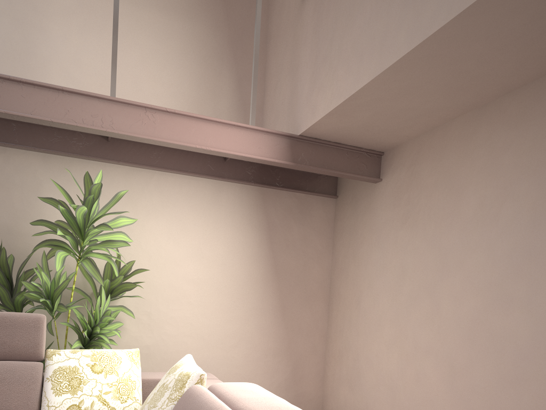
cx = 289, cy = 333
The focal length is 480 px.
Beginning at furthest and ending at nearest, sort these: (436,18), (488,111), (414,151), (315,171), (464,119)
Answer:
(315,171)
(414,151)
(464,119)
(488,111)
(436,18)

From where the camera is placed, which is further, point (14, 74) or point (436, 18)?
point (14, 74)

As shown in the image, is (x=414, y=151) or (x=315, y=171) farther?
(x=315, y=171)

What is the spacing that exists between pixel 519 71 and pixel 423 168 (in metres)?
0.90

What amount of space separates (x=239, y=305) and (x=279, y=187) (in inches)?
40.4

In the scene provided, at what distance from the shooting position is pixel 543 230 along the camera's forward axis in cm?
227

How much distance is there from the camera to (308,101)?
3.16m

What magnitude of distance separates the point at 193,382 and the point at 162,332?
1.62 meters

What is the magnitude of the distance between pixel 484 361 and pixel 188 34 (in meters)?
3.30

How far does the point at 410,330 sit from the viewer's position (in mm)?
3191

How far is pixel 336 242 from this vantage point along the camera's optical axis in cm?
420

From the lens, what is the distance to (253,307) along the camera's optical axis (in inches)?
159

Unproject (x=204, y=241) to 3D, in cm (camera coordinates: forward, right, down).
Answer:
(384, -68, -74)

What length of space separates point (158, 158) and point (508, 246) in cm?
257

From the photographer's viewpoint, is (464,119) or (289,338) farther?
(289,338)

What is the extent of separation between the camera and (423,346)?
3.06 metres

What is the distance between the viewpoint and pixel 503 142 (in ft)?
8.23

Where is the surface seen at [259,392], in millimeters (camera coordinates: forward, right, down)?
(2063, -126, 249)

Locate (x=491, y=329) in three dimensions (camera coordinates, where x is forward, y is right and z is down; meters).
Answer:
(2.54, 1.06, -0.02)

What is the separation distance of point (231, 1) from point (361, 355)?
301 cm

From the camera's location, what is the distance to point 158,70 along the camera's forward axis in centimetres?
370

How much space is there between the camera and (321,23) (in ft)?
9.88

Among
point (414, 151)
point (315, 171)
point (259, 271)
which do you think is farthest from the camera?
point (259, 271)
